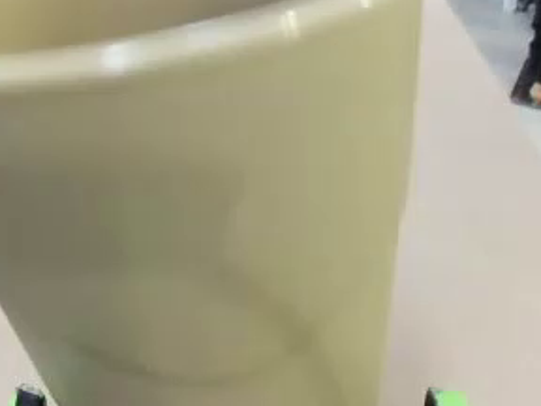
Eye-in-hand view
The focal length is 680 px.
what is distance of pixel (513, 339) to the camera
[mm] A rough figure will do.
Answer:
232 millimeters
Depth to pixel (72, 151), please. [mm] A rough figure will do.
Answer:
71 millimeters
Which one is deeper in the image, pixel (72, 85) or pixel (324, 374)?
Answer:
Pixel (324, 374)
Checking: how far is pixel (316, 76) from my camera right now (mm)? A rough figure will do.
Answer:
75 millimeters
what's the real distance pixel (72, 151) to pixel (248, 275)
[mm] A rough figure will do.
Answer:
28 millimeters
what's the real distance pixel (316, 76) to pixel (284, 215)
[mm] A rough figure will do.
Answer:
18 millimeters
